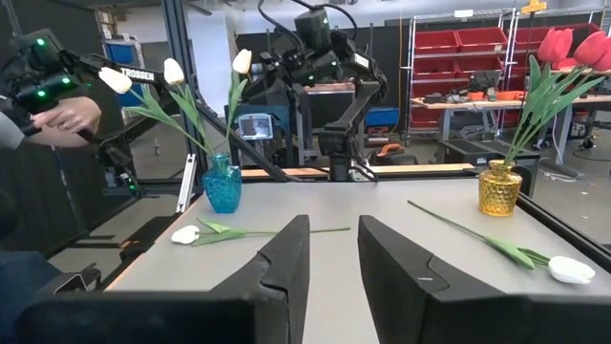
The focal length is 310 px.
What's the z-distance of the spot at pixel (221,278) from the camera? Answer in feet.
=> 1.5 feet.
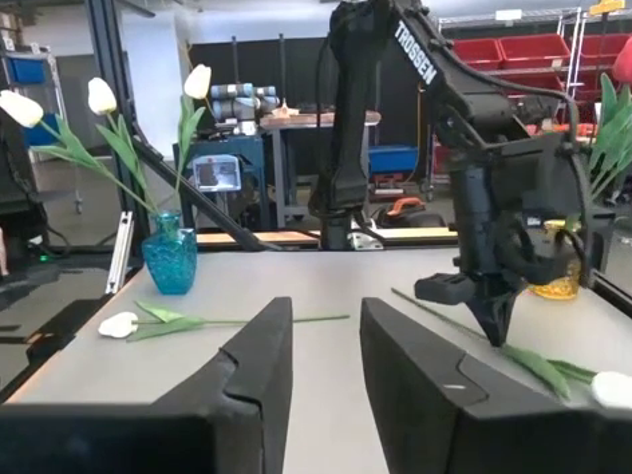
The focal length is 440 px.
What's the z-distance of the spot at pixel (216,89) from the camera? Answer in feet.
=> 8.6 feet.
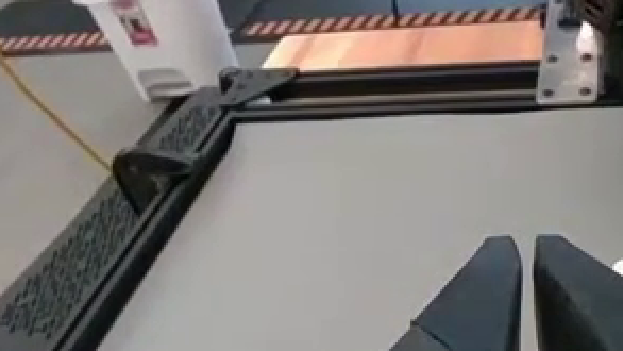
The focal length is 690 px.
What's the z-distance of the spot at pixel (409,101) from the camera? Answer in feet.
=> 2.0 feet.
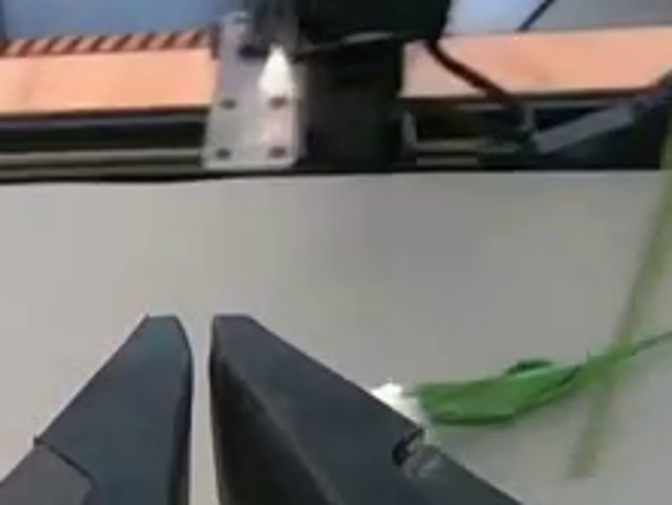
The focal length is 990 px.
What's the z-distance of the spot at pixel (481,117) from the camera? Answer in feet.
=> 1.9 feet.
